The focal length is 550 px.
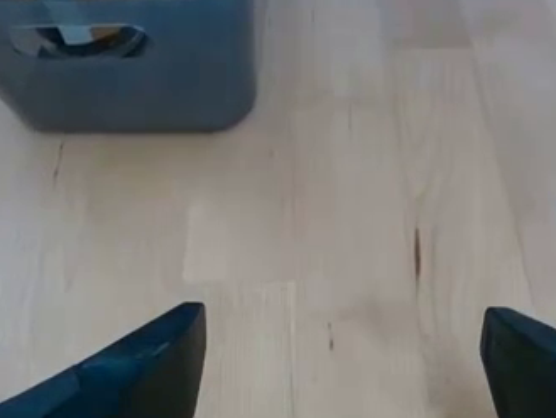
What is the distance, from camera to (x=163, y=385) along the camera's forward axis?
8.3 centimetres

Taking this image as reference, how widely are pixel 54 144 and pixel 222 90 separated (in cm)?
8.9

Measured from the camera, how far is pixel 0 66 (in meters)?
0.227

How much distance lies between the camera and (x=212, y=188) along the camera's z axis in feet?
0.811

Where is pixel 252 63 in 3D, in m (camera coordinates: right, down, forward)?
(-0.011, -0.064, 0.246)

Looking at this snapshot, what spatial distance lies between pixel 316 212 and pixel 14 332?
0.432ft

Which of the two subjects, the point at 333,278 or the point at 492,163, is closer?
the point at 333,278

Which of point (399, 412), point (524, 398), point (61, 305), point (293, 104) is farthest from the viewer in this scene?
point (293, 104)

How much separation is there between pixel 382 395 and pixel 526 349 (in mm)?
116

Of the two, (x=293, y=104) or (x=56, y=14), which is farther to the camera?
(x=293, y=104)

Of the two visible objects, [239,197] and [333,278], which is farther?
[239,197]

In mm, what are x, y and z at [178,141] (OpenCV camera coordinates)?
(-47, -32, 263)

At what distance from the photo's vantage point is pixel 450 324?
20.7 centimetres

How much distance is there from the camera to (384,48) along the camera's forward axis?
0.955 ft

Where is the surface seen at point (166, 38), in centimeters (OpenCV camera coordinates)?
(-4.2, -6.4, 21.0)

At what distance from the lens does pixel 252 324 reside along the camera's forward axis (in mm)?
211

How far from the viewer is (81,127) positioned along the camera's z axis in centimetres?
26.2

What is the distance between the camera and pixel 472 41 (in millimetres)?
290

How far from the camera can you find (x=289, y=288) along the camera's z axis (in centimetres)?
21.8

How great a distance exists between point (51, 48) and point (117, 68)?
0.083 ft

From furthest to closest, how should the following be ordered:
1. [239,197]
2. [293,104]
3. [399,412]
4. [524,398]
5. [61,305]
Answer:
[293,104], [239,197], [61,305], [399,412], [524,398]

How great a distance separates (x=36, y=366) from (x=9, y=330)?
0.067 ft
